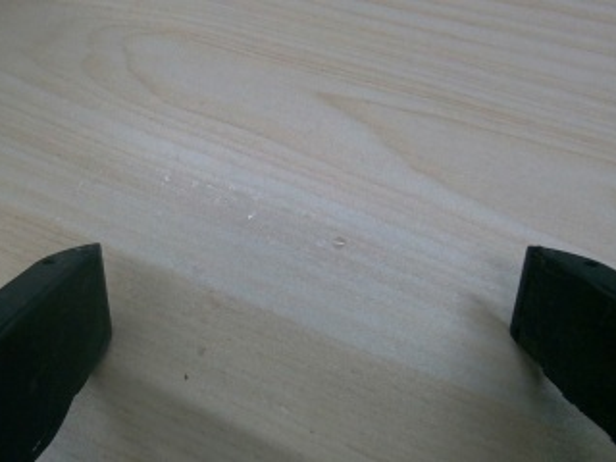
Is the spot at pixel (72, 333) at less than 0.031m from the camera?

No

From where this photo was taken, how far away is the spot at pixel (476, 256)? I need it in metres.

0.109m.

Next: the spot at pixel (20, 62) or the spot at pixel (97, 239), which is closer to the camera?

Should be the spot at pixel (97, 239).

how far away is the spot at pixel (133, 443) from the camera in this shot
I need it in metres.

Depth: 0.083m.

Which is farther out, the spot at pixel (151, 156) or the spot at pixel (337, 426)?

The spot at pixel (151, 156) is further.

